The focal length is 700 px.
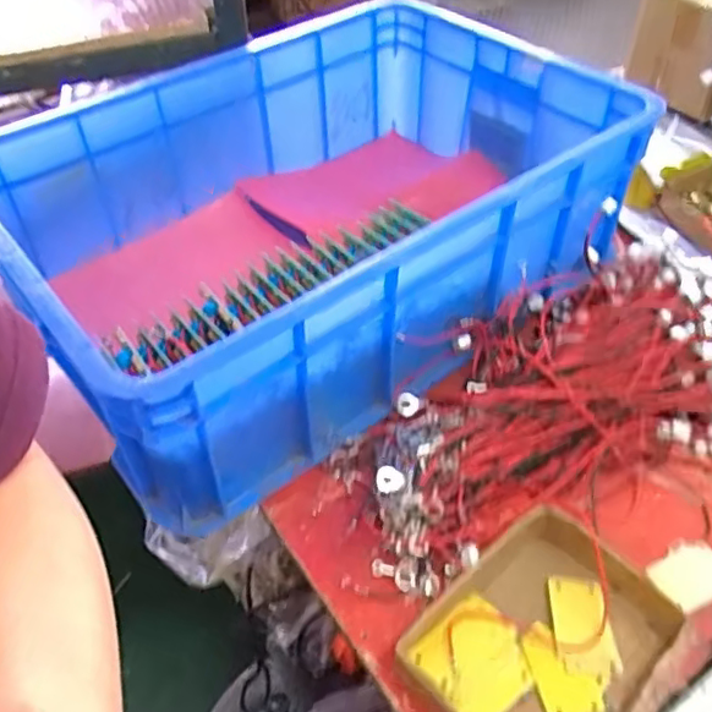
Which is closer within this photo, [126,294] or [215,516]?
[215,516]

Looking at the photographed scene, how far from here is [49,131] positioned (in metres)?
0.72

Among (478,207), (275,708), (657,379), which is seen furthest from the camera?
(275,708)

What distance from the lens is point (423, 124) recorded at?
103.7 cm

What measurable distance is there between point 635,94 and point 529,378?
1.068 ft

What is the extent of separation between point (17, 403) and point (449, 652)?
0.37m

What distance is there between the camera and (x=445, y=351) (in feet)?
2.30

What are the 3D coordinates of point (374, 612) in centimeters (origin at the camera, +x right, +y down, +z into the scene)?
(1.5, 20.1, 56.4)

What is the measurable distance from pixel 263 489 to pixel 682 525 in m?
0.36

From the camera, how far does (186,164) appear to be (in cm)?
85.1

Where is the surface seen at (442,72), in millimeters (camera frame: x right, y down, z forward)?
(115, -377, 927)

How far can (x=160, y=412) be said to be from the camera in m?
0.49

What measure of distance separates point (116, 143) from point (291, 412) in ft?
1.29

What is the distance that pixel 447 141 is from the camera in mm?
1038

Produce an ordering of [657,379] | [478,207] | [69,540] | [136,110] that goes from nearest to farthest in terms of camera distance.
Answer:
1. [69,540]
2. [478,207]
3. [657,379]
4. [136,110]

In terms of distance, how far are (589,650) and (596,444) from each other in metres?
0.18

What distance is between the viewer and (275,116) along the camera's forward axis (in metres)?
0.91

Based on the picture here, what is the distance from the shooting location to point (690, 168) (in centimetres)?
87.4

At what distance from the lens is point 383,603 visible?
1.865 ft

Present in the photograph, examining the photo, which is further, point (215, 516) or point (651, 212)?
point (651, 212)

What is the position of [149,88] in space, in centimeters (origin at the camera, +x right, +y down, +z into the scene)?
(-22.6, -29.4, 75.8)

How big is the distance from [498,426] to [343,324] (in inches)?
6.67

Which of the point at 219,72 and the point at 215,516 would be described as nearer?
the point at 215,516
